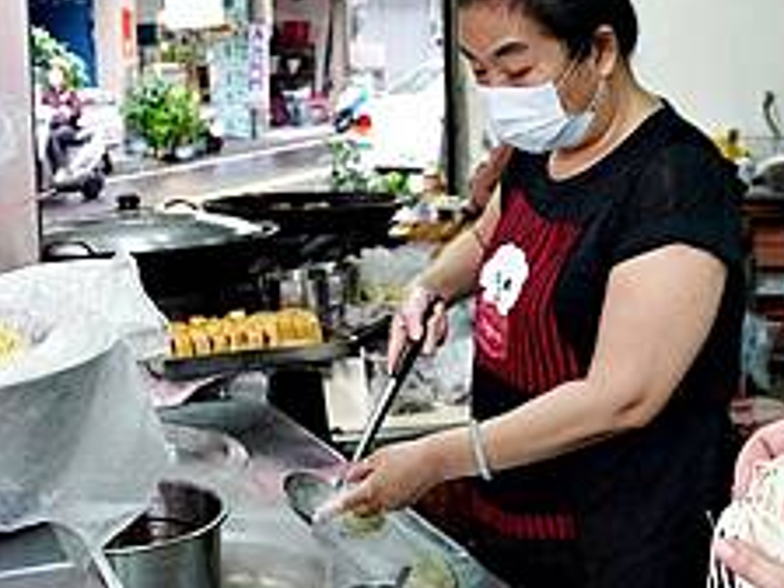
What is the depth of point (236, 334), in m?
3.113
